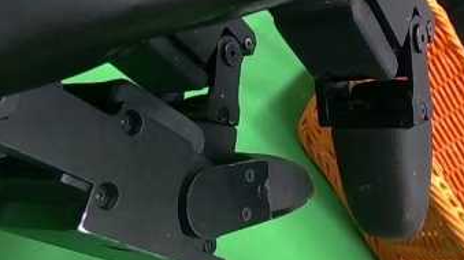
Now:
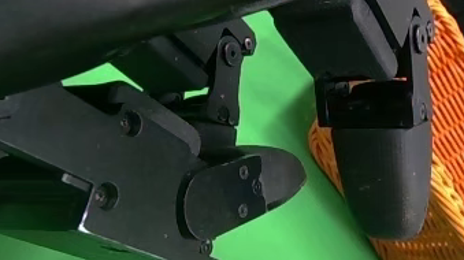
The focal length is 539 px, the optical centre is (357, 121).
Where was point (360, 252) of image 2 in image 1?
[350, 242]
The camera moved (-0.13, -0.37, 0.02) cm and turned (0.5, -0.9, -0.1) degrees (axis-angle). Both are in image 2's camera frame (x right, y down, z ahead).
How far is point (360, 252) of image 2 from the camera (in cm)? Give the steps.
Match in image 1: (350, 242)
Lens distortion: small
Without the rotation = (350, 242) rotated by (-0.5, 0.9, 0.1) degrees = (358, 247)
Shift in y = 247 - 252 = -5 px, too small to triangulate
Depth: about 35.8 cm
